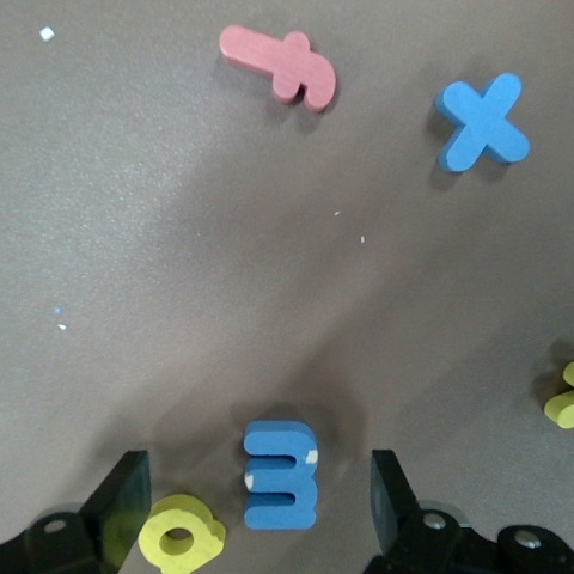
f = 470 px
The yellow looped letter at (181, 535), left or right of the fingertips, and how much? Around 3 cm to the left.
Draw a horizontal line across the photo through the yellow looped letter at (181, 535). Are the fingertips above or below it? In the photo, the fingertips are above the yellow looped letter at (181, 535).
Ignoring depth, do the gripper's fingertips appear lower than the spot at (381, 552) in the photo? No.
